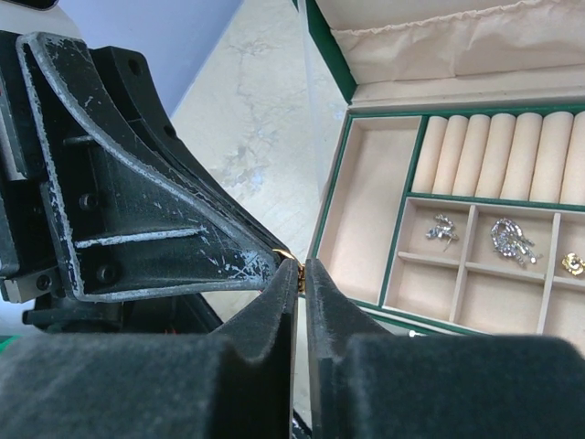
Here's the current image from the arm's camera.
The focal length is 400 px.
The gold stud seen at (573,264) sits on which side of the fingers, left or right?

right

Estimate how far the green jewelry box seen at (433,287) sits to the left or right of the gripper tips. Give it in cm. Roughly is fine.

right by 9 centimeters

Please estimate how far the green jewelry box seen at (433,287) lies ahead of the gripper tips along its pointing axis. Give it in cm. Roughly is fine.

6 centimeters

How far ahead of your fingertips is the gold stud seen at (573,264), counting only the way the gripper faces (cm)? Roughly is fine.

5 centimeters

